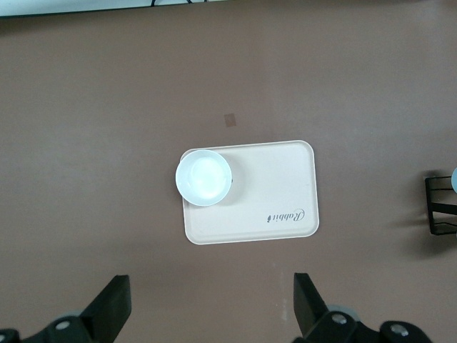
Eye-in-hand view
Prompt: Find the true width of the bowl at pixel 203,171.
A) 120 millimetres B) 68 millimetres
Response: A

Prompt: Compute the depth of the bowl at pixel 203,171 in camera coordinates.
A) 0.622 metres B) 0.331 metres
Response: A

